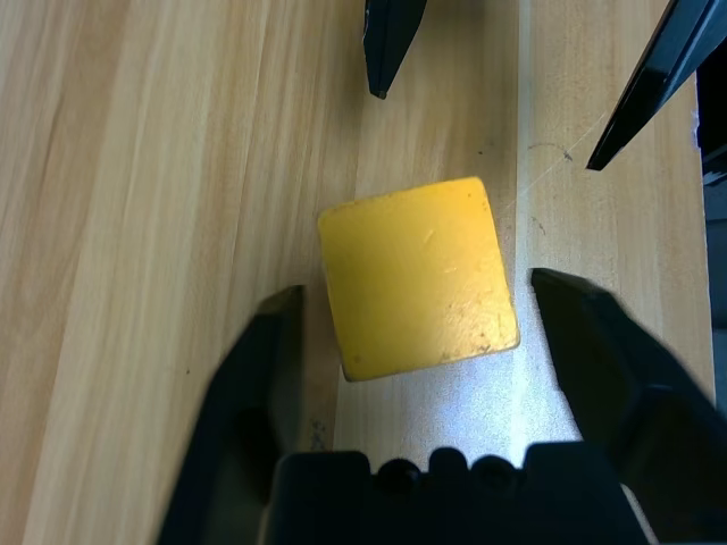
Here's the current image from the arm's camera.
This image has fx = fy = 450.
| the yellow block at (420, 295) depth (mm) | 110 |
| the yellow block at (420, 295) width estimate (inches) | 1.7 |
